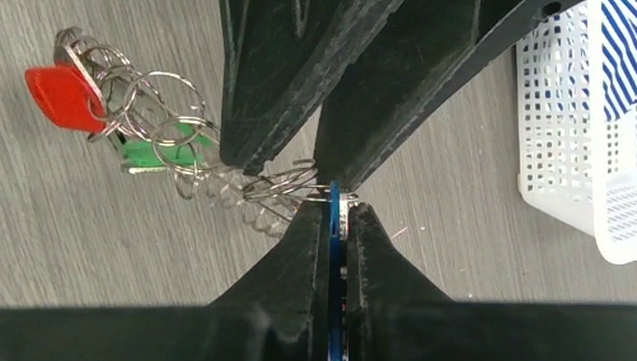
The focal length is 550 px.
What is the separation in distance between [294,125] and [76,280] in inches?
9.08

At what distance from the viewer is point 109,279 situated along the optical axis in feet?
1.05

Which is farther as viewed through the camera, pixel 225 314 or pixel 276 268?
pixel 276 268

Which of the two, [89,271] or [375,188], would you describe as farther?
[375,188]

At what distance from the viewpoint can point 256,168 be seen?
137mm

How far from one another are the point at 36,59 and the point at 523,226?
42.6 cm

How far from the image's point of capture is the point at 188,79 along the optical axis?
334mm

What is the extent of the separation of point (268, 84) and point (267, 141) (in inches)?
0.54

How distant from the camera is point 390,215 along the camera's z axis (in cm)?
42.8

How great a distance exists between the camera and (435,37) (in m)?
0.15

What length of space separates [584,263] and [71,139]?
51.5 centimetres

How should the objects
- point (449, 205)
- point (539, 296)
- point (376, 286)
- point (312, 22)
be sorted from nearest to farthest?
1. point (376, 286)
2. point (312, 22)
3. point (449, 205)
4. point (539, 296)

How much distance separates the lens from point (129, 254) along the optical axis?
32.5 centimetres

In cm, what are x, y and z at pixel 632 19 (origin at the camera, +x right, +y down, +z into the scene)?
(30.7, -15.7, 50.9)

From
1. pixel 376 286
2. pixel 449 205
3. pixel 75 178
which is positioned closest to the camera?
pixel 376 286

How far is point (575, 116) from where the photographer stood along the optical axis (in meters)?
0.42

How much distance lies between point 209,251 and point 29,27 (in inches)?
6.32

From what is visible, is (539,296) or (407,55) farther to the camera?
(539,296)

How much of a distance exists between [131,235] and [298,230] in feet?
0.77

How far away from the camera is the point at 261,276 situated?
93 millimetres

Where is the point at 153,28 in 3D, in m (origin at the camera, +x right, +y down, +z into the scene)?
(-0.096, -0.088, 0.320)

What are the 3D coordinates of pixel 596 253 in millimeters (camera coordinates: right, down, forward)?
(307, 81, 594)

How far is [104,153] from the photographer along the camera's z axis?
1.027 feet
